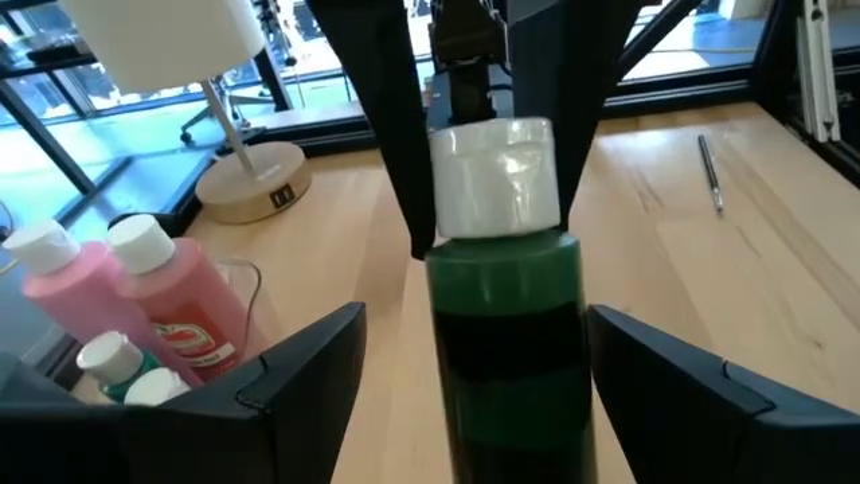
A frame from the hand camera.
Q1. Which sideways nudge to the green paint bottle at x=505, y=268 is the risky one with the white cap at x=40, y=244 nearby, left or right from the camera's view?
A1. Left

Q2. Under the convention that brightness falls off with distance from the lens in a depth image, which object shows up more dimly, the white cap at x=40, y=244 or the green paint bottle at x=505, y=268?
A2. The white cap

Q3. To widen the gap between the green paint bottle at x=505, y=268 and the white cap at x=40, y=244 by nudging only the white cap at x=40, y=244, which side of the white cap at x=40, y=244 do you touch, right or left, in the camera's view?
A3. Right

